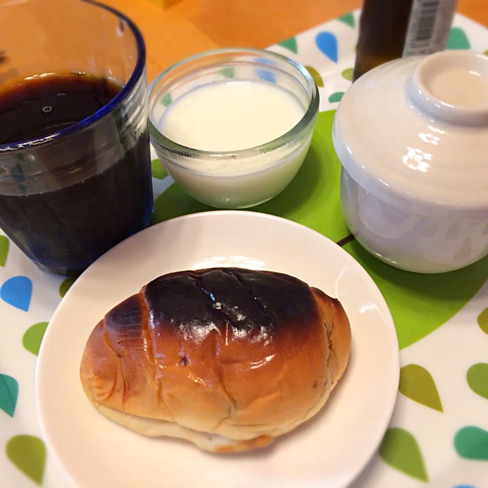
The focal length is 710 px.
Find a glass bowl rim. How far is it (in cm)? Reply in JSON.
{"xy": [246, 151], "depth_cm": 35.1}
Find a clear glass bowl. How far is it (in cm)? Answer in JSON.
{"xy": [241, 164], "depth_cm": 35.8}
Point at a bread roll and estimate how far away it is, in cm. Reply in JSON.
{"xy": [218, 357], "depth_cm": 29.1}
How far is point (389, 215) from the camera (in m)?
0.321
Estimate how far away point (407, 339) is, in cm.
33.2
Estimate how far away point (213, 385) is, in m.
0.288
